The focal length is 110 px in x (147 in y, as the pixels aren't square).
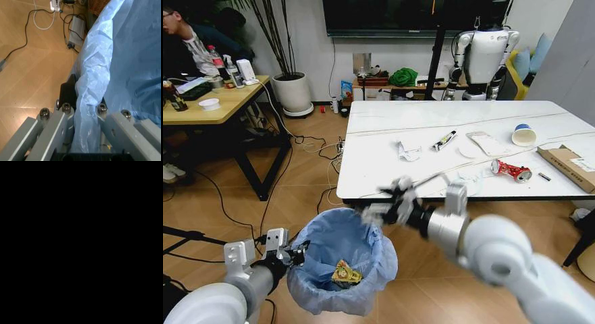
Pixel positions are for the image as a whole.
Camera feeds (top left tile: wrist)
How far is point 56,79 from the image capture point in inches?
35.87

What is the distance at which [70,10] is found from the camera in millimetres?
1202

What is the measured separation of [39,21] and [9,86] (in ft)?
1.80

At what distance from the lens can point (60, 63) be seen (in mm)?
967

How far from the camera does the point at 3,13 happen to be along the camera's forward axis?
0.92 metres

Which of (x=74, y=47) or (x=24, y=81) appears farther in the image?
(x=74, y=47)

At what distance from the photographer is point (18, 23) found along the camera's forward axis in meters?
0.94

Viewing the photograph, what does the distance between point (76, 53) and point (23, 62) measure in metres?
0.48

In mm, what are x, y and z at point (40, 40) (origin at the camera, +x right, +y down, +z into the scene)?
(-369, -274, 967)

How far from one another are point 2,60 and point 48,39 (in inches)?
16.32

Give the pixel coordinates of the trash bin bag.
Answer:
(130, 50)

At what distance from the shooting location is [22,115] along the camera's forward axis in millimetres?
744

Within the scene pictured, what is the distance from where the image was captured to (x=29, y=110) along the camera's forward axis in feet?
2.53

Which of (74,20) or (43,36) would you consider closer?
(43,36)

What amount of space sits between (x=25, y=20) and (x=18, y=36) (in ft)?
0.53

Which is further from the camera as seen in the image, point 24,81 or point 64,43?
point 64,43

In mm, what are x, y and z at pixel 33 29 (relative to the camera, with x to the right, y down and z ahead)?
(-439, -361, 979)

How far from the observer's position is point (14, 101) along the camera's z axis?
75.3 centimetres
